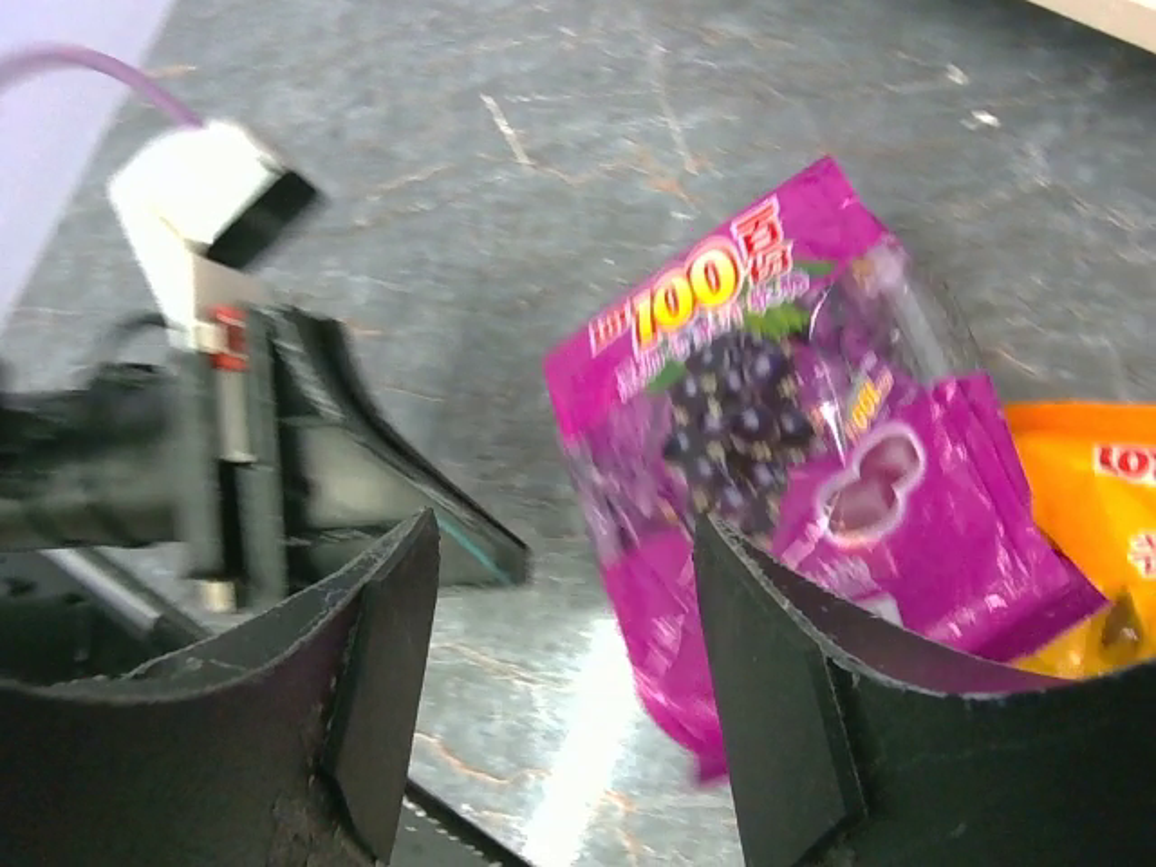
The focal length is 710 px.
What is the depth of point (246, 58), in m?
0.50
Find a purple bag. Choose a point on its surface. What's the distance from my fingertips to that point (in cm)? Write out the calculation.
Where the fingertips would meet: at (565, 534), depth ≈ 14.9 cm
Purple bag: at (748, 392), depth ≈ 22.6 cm
Forward = object depth - fingertip depth = 22.6 - 14.9 = 7.7 cm
Right of the fingertips ≈ 5.7 cm
Down from the fingertips ≈ -3.4 cm
Total distance = √(forward² + right² + down²) = √(7.7² + 5.7² + (-3.4)²) = 10.2 cm
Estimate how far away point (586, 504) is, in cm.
25.1
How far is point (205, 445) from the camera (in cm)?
21.4
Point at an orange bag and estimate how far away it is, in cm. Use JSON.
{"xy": [1086, 452], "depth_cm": 19.5}
